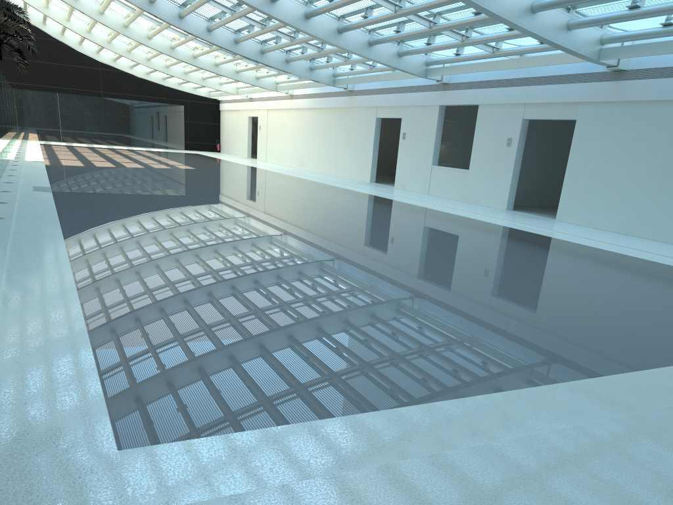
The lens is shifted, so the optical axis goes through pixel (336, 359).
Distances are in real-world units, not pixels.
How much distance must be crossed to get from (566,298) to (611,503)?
427 centimetres

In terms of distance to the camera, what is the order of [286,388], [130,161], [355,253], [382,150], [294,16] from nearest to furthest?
[286,388] → [355,253] → [294,16] → [130,161] → [382,150]

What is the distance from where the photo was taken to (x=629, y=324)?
5.56 meters

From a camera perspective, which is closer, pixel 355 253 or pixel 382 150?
pixel 355 253

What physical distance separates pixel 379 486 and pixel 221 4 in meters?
17.8

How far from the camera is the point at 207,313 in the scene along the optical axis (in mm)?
4843

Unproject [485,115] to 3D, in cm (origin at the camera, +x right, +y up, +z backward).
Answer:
(407, 665, -1565)

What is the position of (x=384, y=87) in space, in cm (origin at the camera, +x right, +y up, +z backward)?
(166, 944, -1994)

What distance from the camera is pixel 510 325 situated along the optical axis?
5201mm

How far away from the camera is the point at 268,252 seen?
756 centimetres

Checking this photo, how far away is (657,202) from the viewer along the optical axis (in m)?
11.5

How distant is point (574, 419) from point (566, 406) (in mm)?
201

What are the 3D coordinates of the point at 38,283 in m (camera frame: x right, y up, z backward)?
(-2.72, 0.69, -5.23)

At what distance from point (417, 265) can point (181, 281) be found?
10.4 feet

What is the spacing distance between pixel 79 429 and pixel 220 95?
35938 mm

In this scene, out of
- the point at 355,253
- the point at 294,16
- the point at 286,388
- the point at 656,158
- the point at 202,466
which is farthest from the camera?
the point at 294,16

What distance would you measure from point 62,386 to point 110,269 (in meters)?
3.06

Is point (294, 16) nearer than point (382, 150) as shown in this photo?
Yes

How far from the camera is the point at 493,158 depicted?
1554cm

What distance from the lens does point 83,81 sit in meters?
33.8

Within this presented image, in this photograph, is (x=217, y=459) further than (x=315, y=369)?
No

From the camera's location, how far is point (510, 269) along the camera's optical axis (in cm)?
776

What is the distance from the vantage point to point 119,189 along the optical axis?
43.5 ft
